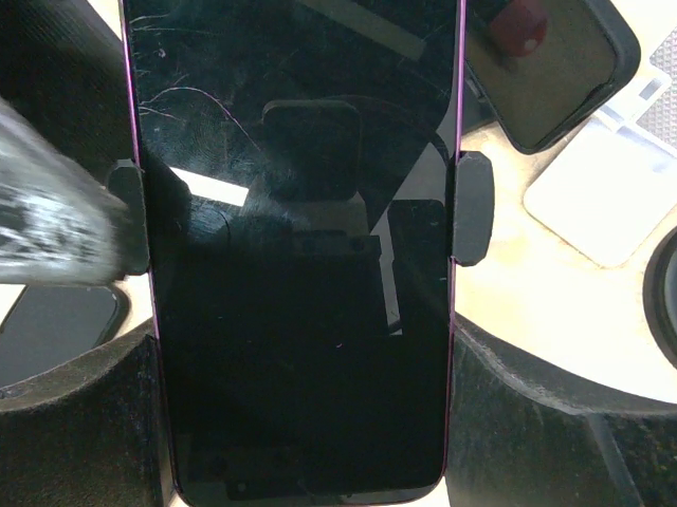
> What is the projected distance from the fingertips to the phone at (297, 92) along the approach direction?
0.6 centimetres
> Gripper pointing at the phone at (297, 92) with under 5 centimetres of offset from its axis? (yes/no)
no
